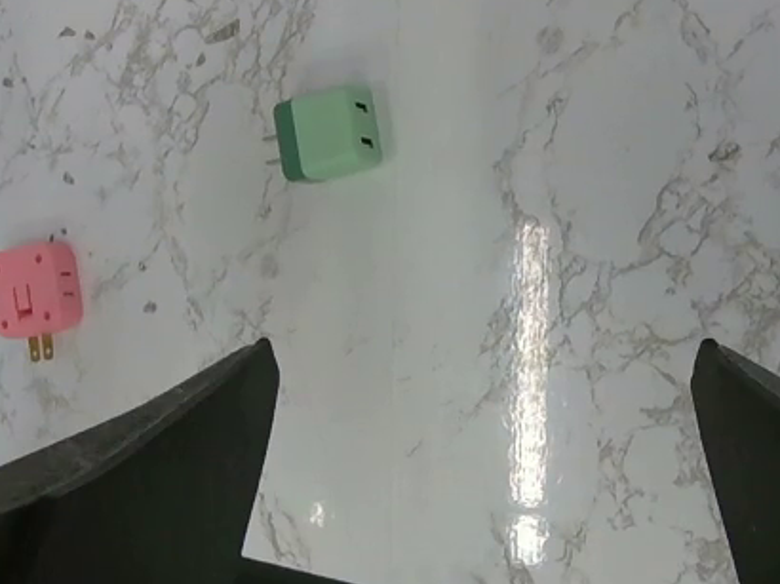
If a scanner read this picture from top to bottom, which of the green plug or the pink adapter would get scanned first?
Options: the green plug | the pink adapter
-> the green plug
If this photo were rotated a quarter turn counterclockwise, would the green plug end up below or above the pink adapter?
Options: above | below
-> above
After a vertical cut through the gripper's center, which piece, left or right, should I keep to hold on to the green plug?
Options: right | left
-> left
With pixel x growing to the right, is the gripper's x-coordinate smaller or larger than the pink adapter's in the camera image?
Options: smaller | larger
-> larger
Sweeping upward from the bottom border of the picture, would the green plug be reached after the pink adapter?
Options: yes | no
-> yes
